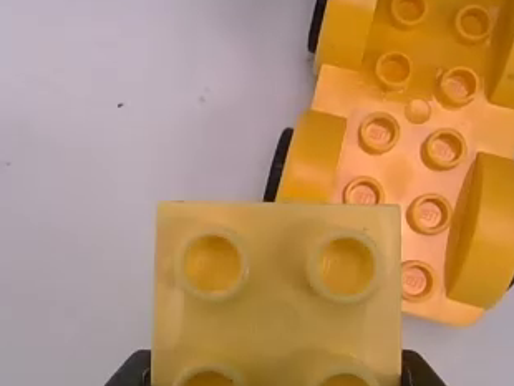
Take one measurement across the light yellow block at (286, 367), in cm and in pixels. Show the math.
Physical span ≈ 3.2 cm
Opposite edges: (153, 366), (400, 368)
Apparent span = sqrt((400 - 153)^2 + (368 - 366)^2) = 247 px
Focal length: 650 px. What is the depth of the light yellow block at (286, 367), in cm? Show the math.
Depth = focal length * physical span / apparent span = 650 * 3.2 / 247 = 8.4 cm
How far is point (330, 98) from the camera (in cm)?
15.6
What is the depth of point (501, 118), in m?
0.15
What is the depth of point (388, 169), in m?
0.15
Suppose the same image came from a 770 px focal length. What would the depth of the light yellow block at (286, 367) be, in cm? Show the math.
Depth = focal length * physical span / apparent span = 770 * 3.2 / 247 = 10.0 cm
